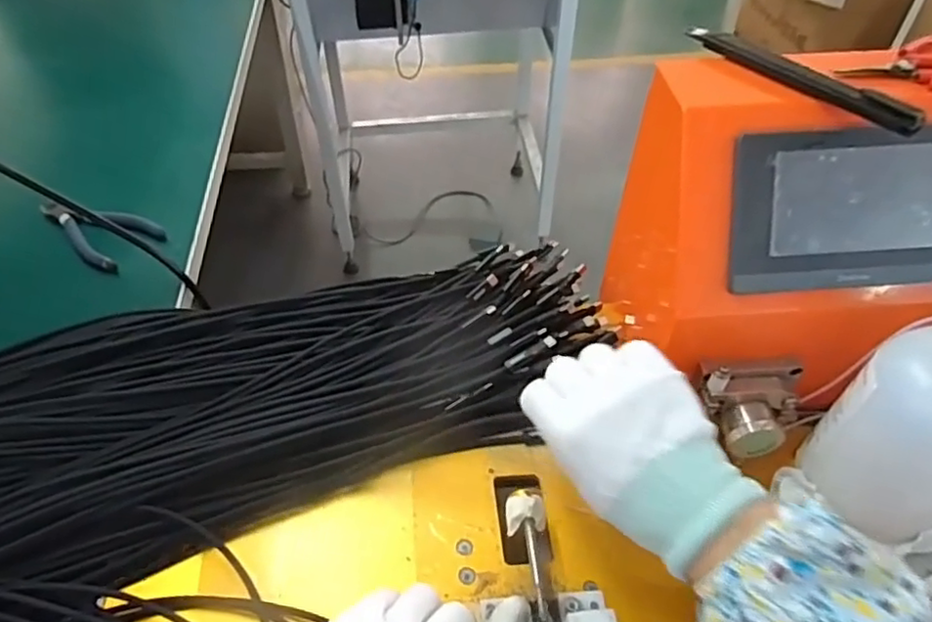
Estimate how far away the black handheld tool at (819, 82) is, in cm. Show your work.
Opposite edges: (690, 30), (923, 128)
Real size across the line of sight ≈ 13.7 cm
Apparent size = √((923 - 690)² + (128 - 30)²) = 253 px
Focal length ≈ 630 px
Depth = focal length · real size / apparent size = 630 · 13.7 / 253 = 34.1 cm
